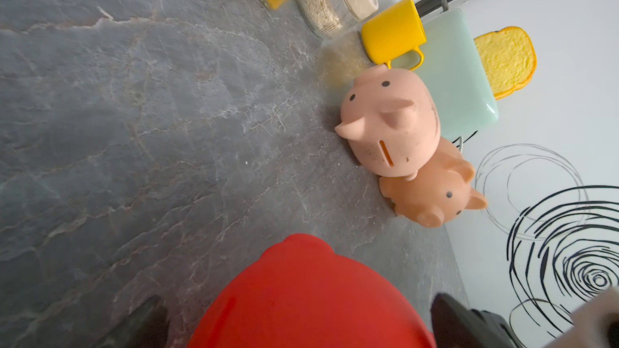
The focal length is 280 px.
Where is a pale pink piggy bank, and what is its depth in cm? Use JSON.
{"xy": [390, 127], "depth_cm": 26.9}
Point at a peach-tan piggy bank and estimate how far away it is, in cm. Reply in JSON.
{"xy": [434, 197], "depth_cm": 32.8}
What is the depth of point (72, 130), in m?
0.113
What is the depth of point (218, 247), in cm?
15.2
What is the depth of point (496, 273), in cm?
64.8
